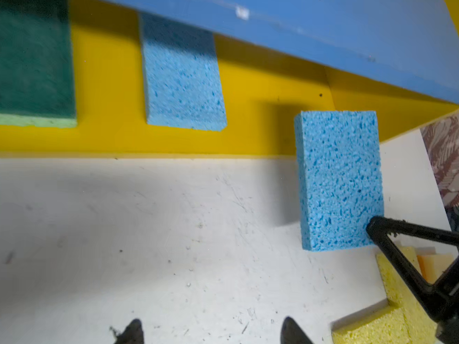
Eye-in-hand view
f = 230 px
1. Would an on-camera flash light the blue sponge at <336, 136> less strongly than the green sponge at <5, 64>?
Yes.
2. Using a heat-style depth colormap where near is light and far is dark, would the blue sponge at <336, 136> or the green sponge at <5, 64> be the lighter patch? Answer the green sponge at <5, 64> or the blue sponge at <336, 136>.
The green sponge.
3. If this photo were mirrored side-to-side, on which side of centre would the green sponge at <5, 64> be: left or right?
Right.
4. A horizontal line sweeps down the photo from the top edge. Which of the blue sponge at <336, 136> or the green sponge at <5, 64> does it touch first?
The green sponge.
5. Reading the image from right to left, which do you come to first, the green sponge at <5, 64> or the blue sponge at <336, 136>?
The blue sponge.
